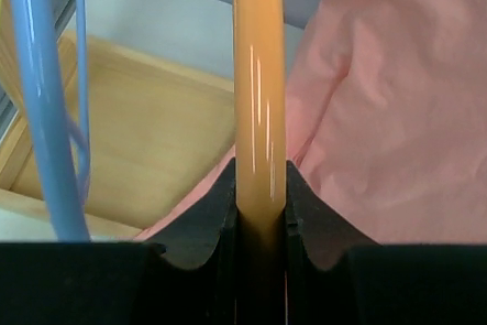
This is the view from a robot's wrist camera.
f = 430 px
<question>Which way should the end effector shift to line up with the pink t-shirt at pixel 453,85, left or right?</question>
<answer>Right</answer>
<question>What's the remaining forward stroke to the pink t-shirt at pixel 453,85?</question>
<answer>158 millimetres</answer>
